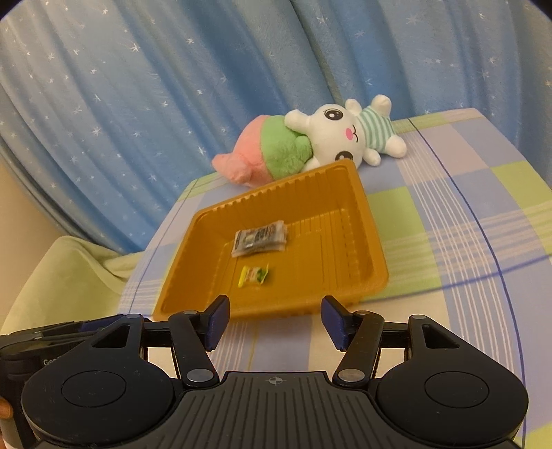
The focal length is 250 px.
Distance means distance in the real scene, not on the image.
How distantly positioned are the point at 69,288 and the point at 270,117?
1.20 metres

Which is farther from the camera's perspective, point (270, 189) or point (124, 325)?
point (270, 189)

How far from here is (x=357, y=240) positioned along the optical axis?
0.31m

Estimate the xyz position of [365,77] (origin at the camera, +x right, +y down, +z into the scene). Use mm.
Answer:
(217, -389, 507)

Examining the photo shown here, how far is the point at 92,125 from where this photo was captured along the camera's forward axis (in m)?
0.65

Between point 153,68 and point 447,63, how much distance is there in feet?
2.37

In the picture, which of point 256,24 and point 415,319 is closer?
point 415,319

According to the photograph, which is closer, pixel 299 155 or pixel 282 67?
pixel 299 155

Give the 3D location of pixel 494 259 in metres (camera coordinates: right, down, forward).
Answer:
(0.243, 0.022, 0.208)

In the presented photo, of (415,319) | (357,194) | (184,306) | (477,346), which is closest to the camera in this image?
(415,319)

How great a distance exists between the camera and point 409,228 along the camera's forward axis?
0.970 ft

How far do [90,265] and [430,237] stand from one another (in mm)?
1377

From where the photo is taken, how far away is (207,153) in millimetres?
711

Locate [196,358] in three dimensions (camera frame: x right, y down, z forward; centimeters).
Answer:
(-2.2, 3.3, 6.5)

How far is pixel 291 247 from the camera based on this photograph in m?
0.37

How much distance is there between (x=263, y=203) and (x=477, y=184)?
32.6 cm

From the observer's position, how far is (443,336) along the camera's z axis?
0.07 meters

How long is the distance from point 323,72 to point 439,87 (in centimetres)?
27.4

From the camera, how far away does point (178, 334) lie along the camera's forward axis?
0.08 meters

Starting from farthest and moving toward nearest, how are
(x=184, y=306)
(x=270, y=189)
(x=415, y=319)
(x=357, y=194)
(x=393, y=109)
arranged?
1. (x=393, y=109)
2. (x=270, y=189)
3. (x=184, y=306)
4. (x=357, y=194)
5. (x=415, y=319)

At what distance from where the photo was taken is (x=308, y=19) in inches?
15.49

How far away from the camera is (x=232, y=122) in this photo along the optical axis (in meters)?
0.65

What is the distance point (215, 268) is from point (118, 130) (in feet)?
2.13
